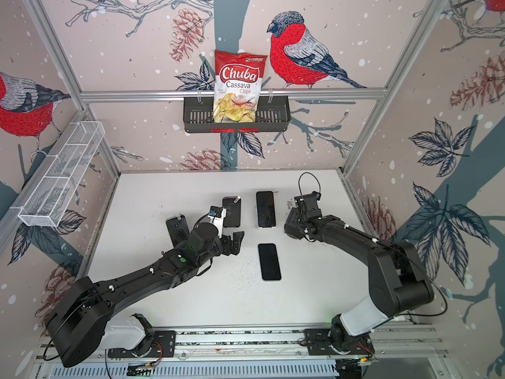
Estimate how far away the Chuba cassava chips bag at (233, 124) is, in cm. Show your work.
Physical size ≈ 15.3 cm
Endpoints: (213, 123), (253, 124)
Size in the image = √((253 − 213)² + (124 − 123)²) = 40 px
Focal length ≈ 240 px
Distance = focal length × physical size / size in the image = 240 × 15.3 / 40 = 91.8 cm
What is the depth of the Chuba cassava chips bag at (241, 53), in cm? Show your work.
Physical size ≈ 18.4 cm
Endpoints: (215, 49), (267, 57)
Size in the image = √((267 − 215)² + (57 − 49)²) = 53 px
Distance = focal length × physical size / size in the image = 240 × 18.4 / 53 = 83.3 cm
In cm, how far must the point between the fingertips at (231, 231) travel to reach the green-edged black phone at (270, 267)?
23.2
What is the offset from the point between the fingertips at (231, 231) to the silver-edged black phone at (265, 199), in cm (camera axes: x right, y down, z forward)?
14.4, -10.3, 15.8
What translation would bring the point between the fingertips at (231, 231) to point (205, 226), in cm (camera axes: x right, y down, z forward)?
-8.1, -4.3, -17.6
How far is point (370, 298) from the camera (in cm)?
51.0
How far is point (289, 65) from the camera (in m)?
0.900
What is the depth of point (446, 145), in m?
0.704
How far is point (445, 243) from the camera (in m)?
0.718
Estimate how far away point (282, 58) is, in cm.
88.4
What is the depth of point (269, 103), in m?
0.949
